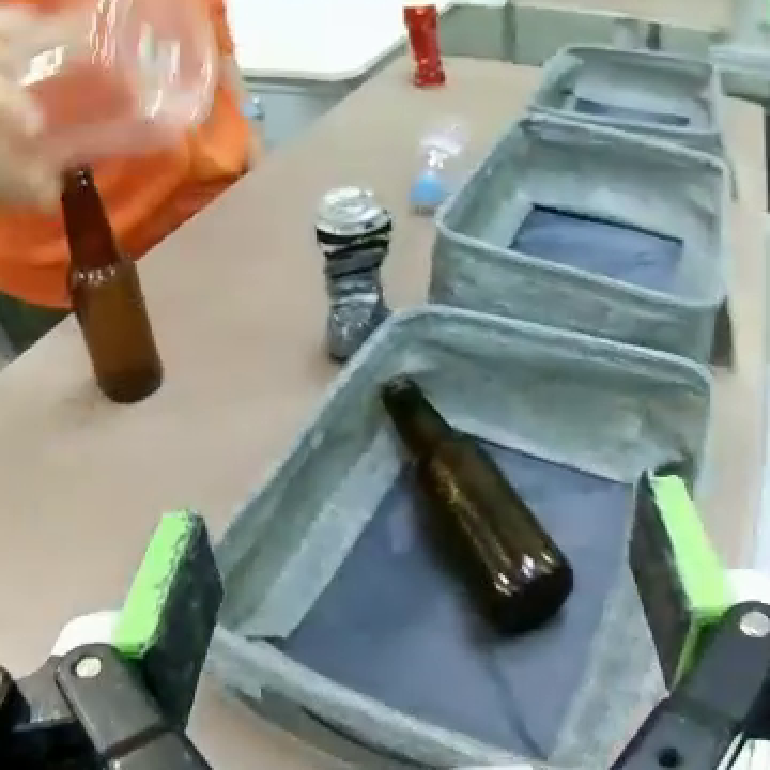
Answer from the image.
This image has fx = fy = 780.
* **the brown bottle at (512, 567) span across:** 5.0 centimetres.
